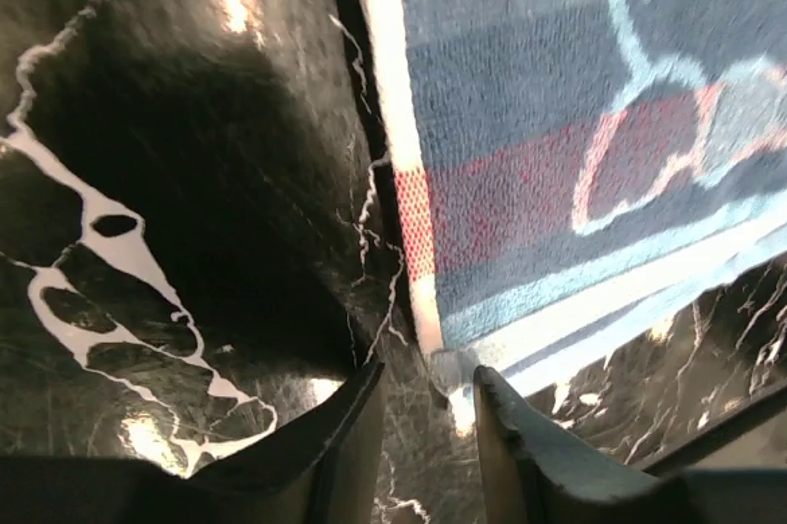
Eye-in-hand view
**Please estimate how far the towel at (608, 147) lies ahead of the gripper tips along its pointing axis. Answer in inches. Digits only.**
1.7

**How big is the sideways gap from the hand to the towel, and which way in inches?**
1.9 to the right

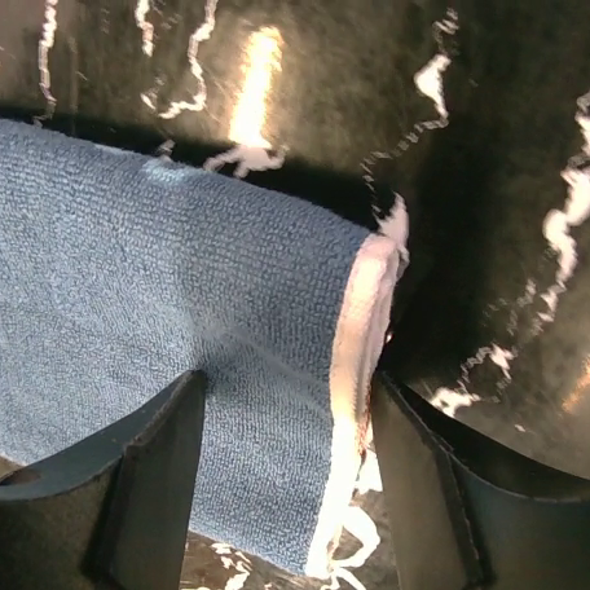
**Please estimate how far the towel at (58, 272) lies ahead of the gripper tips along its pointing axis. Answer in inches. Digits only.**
0.8

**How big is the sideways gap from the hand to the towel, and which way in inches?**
2.6 to the left

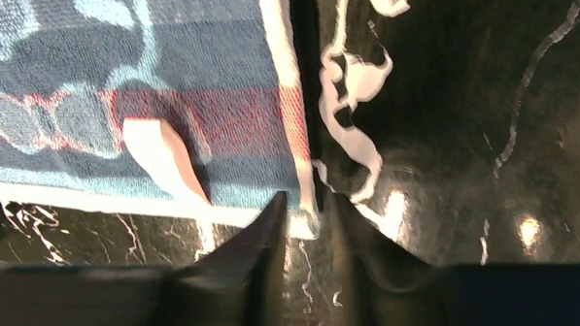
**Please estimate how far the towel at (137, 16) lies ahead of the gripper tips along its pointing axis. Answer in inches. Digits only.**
1.6

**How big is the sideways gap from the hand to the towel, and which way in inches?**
2.4 to the left

